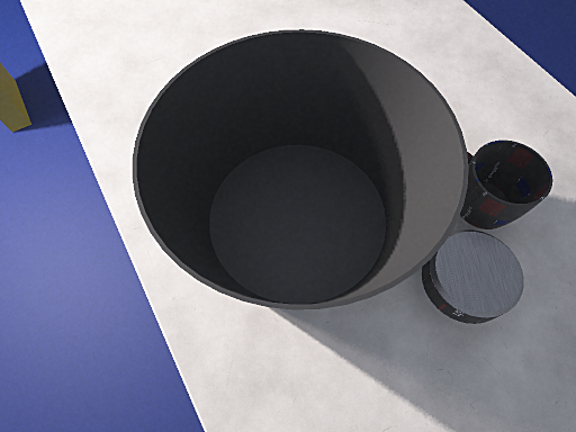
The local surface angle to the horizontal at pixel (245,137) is 75 degrees.
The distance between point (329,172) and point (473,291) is 8 inches.
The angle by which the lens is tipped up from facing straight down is 26 degrees.
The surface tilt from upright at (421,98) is 14 degrees.
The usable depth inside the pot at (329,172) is 5 inches.
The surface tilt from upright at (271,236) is 90 degrees.
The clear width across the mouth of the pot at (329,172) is 10 inches.
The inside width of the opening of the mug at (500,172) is 3 inches.
